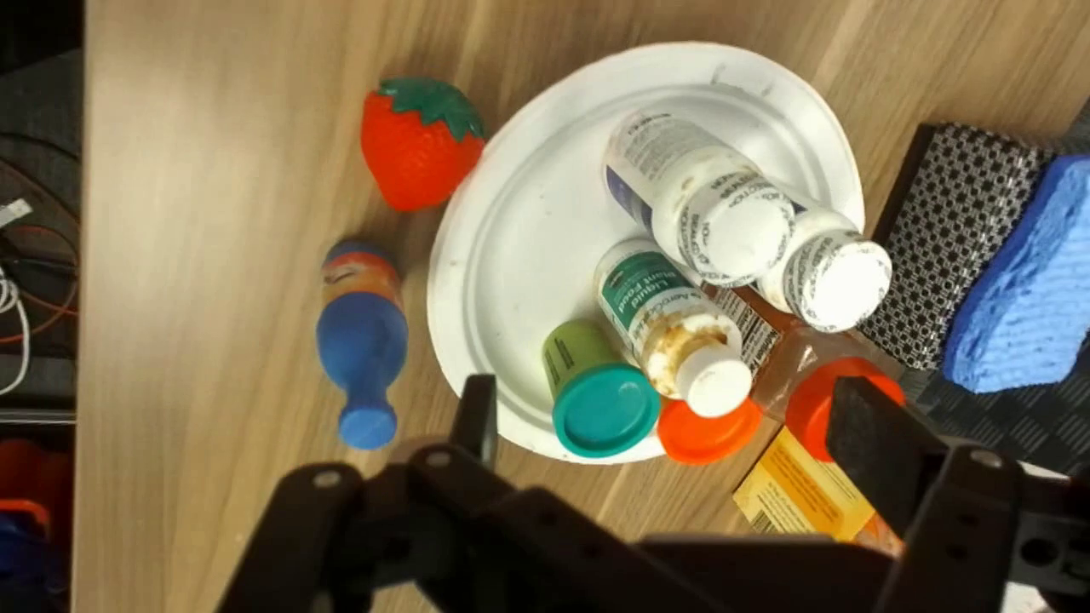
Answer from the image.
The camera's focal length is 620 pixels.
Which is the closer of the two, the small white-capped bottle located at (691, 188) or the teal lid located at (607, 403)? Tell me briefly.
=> I'd say the small white-capped bottle.
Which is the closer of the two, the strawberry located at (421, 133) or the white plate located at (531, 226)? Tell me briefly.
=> I'd say the strawberry.
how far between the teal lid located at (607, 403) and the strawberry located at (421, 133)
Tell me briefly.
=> Approximately 0.144 meters.
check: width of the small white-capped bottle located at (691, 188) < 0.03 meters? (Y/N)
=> N
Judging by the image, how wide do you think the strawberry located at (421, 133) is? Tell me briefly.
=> Close to 0.043 meters.
